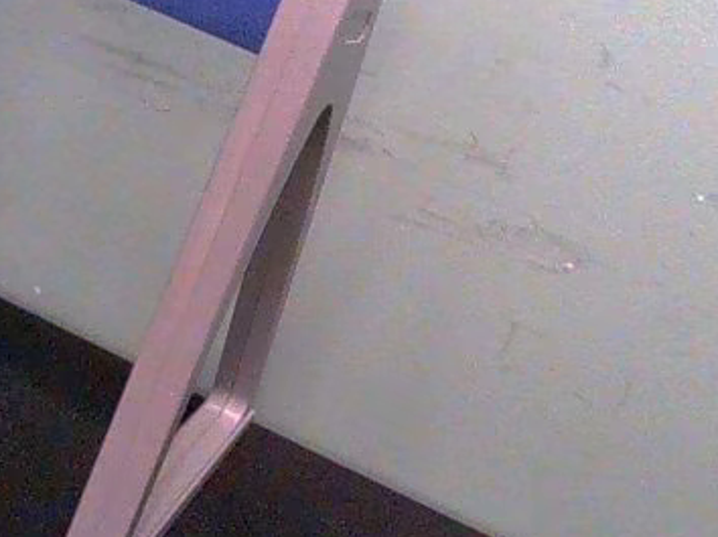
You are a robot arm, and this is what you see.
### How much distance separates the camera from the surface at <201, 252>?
About 0.267 metres.

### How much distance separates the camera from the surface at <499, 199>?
About 0.395 metres.

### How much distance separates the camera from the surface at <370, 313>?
About 0.420 metres.

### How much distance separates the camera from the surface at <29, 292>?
About 0.461 metres.

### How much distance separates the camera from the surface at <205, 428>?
About 0.394 metres.

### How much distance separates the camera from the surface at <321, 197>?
About 0.408 metres.

